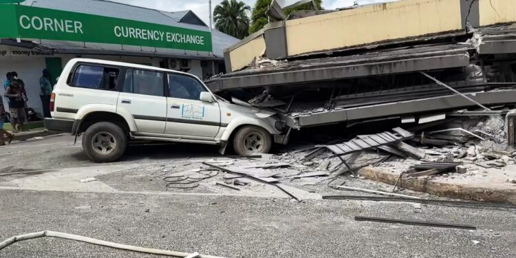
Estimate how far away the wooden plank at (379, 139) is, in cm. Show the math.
Opposite edges: (371, 134), (386, 142)
Physical size ~ 29.2 cm
Size in the image = sqrt((386 - 371)**2 + (142 - 134)**2) = 17 px
Focal length ~ 410 px
Distance from the camera = focal length * physical size / size in the image = 410 * 29.2 / 17 = 704.2 cm
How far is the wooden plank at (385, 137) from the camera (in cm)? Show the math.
Opposite edges: (376, 134), (394, 139)
Physical size ~ 31.9 cm
Size in the image = sqrt((394 - 376)**2 + (139 - 134)**2) = 19 px
Distance from the camera = focal length * physical size / size in the image = 410 * 31.9 / 19 = 688.4 cm
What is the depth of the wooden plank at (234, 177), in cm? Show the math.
Opposite edges: (223, 178), (243, 176)
Physical size ~ 32.4 cm
Size in the image = sqrt((243 - 223)**2 + (178 - 176)**2) = 20 px
Distance from the camera = focal length * physical size / size in the image = 410 * 32.4 / 20 = 664.2 cm
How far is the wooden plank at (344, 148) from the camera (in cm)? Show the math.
Opposite edges: (337, 144), (352, 150)
Physical size ~ 25.8 cm
Size in the image = sqrt((352 - 337)**2 + (150 - 144)**2) = 16 px
Distance from the camera = focal length * physical size / size in the image = 410 * 25.8 / 16 = 661.1 cm
